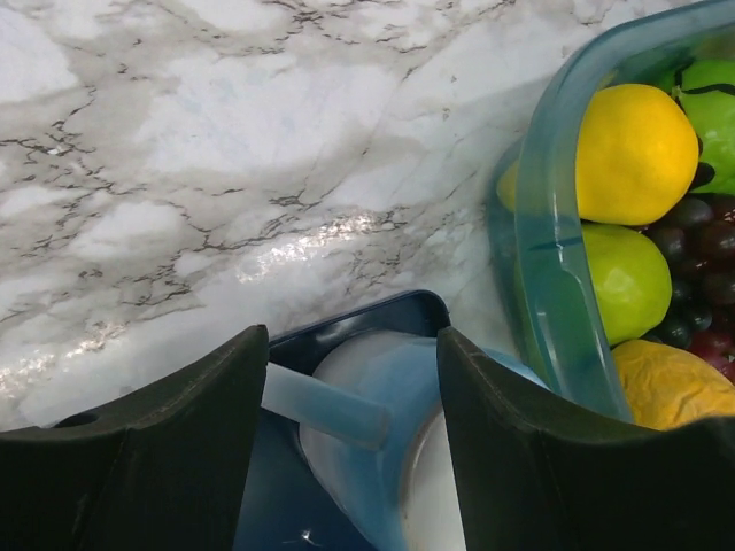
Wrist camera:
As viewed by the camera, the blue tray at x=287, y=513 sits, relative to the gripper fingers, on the left.
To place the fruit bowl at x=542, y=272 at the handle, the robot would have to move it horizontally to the left in the image.
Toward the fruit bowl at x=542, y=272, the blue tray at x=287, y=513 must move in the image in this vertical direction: up.
